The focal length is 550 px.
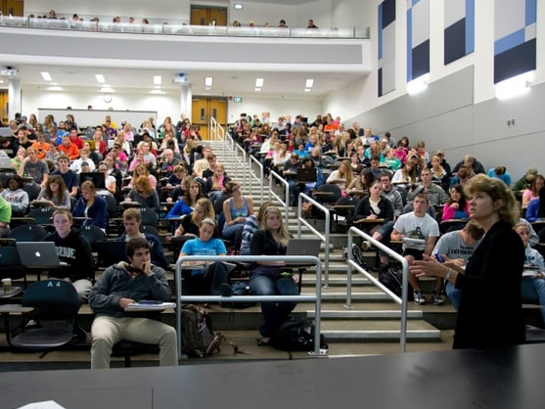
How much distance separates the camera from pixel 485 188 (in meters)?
2.72

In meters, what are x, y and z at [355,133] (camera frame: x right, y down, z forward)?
(2.82, -2.41, 18.67)

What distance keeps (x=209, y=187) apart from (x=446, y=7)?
9.35m

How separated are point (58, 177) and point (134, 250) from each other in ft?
13.9

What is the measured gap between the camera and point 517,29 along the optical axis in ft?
40.5

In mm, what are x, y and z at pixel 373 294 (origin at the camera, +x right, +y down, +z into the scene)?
(1283, 1141, 7028)

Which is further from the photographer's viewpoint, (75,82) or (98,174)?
(75,82)

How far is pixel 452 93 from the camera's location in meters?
15.3

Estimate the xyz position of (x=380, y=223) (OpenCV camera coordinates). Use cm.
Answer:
(159, 28, 816)

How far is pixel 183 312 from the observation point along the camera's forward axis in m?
5.22

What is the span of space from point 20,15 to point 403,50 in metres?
17.8

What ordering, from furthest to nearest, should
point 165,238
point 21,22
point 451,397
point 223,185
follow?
point 21,22 > point 223,185 > point 165,238 > point 451,397

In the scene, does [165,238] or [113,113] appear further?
[113,113]

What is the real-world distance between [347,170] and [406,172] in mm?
1420

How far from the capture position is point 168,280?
6.82 meters

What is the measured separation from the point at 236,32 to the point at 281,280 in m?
17.2

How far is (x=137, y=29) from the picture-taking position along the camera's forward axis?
20.9 meters

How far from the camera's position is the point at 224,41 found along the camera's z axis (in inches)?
837

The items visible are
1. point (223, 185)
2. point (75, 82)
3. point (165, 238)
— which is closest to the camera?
point (165, 238)

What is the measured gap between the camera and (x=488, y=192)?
2.72m

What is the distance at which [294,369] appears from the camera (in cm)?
182

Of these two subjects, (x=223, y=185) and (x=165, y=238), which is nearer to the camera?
(x=165, y=238)

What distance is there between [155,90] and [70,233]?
2163cm
